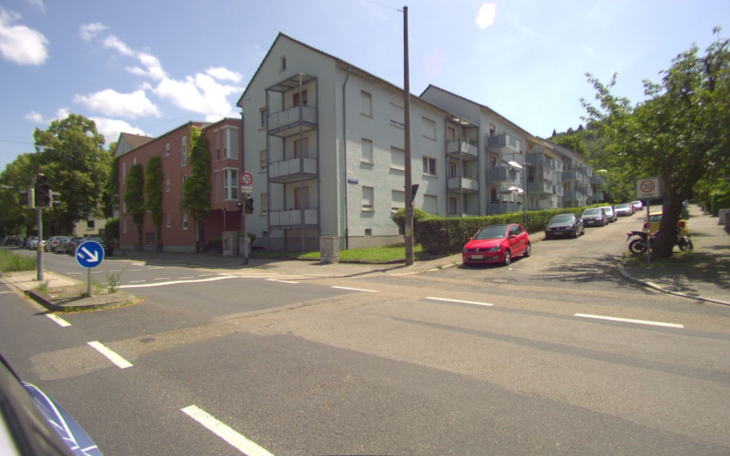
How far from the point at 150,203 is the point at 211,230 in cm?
702

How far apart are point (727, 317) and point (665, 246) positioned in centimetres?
763

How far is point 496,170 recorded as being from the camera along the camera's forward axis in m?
31.9

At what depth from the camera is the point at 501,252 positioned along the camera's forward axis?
537 inches

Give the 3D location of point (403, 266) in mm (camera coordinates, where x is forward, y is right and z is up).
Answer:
(15312, 1786, -1559)

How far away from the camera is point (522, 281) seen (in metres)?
10.9

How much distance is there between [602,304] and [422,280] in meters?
5.17

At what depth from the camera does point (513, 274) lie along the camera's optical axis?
482 inches

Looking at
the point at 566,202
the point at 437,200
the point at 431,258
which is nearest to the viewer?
the point at 431,258

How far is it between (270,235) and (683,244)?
802 inches

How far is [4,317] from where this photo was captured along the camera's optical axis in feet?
23.4

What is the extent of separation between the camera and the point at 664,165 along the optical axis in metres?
11.9

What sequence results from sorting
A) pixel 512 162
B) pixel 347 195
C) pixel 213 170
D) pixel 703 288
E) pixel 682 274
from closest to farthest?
pixel 703 288, pixel 682 274, pixel 347 195, pixel 213 170, pixel 512 162

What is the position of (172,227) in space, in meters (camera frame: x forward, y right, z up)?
(29.38, -14.49, -0.06)

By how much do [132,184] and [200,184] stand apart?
10416 mm

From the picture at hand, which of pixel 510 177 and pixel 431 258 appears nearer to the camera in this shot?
pixel 431 258

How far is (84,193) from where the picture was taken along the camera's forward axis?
52.0m

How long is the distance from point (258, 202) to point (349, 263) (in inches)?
432

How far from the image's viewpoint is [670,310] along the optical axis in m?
7.04

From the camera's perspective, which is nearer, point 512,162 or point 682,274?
point 682,274

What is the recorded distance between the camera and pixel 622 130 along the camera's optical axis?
13.5 metres

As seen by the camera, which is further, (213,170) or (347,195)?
(213,170)

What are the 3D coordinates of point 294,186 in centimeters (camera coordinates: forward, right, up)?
(2269, -387, 236)
